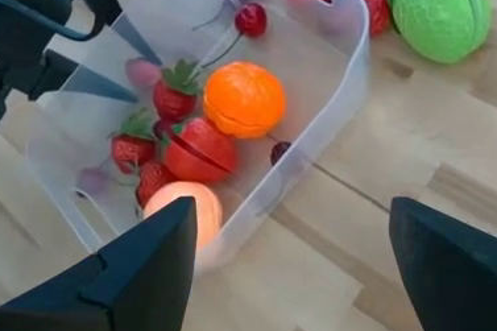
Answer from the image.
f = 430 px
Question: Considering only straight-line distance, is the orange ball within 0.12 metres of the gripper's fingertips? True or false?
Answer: False

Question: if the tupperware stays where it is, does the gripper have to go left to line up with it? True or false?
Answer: False

